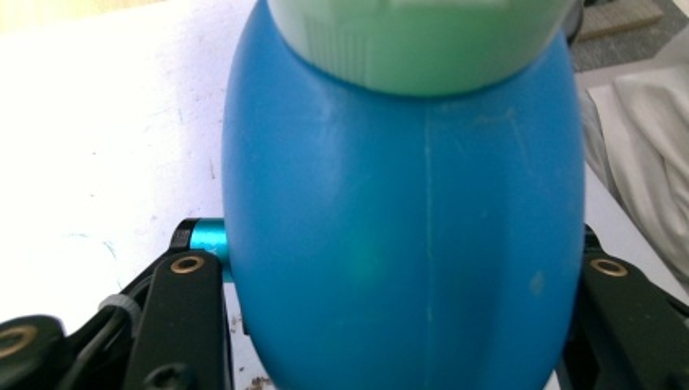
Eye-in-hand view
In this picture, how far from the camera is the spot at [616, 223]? Relative to the camera, the spot at [616, 223] sits at a depth of 21.6cm.
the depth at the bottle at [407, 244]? The bottle at [407, 244] lies at roughly 5.7cm from the camera.
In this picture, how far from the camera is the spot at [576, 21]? Measured from the camera, the spot at [576, 21] is 48.5cm away.
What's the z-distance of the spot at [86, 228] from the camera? Relative to the camera, the spot at [86, 228] sits at a depth of 21.0cm.
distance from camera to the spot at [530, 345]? The spot at [530, 345] is at a depth of 6.3cm.
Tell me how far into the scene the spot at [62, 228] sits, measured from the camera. The spot at [62, 228] has a depth from the camera of 21.0cm.
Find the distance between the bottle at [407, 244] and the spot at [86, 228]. The segment joining the bottle at [407, 244] and the spot at [86, 228] has a length of 22.5cm.
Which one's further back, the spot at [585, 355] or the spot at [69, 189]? Measured from the camera, the farther of the spot at [585, 355] and the spot at [69, 189] is the spot at [69, 189].
